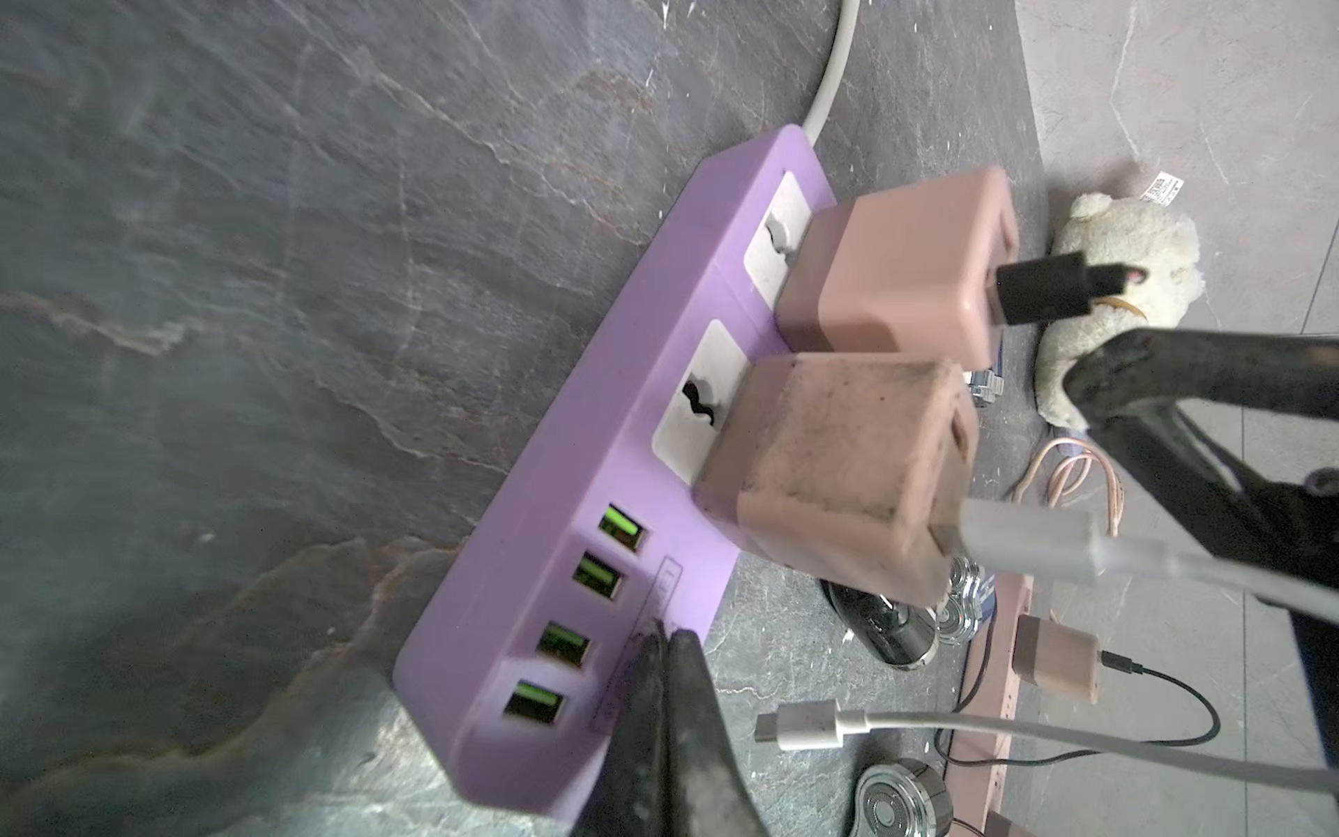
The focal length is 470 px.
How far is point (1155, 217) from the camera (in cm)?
48.9
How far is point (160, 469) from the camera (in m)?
0.069
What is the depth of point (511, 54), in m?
0.103
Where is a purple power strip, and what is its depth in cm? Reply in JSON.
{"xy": [580, 465], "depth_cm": 9.2}
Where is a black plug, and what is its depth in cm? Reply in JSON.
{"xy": [1044, 291], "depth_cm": 9.0}
